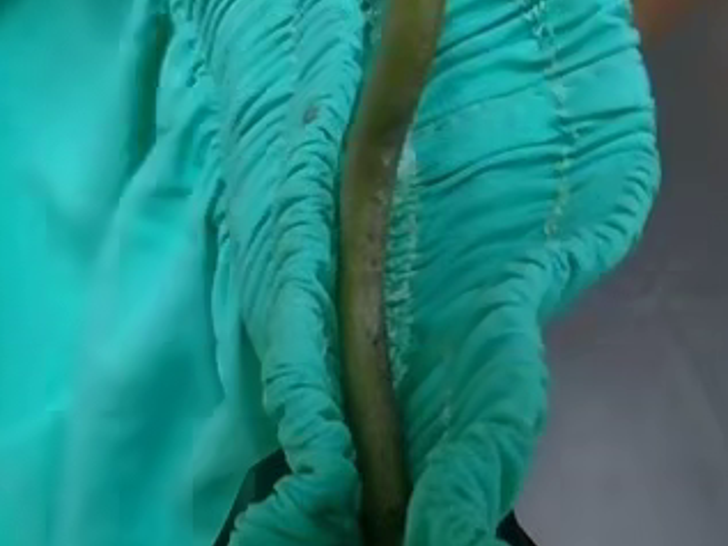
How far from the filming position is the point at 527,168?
9.2 cm

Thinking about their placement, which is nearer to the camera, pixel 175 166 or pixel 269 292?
pixel 269 292

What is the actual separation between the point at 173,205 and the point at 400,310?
0.046m

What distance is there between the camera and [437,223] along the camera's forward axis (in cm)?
8.6

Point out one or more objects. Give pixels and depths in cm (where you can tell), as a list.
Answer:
- thin olive wire hanger (386, 177)
- gathered waistband (451, 287): 8.0 cm

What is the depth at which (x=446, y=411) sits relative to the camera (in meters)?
0.070

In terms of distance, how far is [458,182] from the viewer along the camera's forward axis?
8.9 cm

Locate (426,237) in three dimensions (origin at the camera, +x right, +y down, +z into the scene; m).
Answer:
(0.005, -0.003, 0.085)

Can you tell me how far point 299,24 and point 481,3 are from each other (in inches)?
0.72

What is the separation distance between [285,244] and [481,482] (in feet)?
0.083

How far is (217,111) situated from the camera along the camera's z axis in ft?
0.338

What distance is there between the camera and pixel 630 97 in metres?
0.096

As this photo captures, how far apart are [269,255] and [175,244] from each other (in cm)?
3.6

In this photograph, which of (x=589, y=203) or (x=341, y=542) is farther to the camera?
(x=589, y=203)

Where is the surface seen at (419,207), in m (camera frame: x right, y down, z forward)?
(0.005, -0.006, 0.087)

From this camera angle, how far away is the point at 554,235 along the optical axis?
8.7 cm

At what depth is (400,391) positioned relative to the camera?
73 millimetres
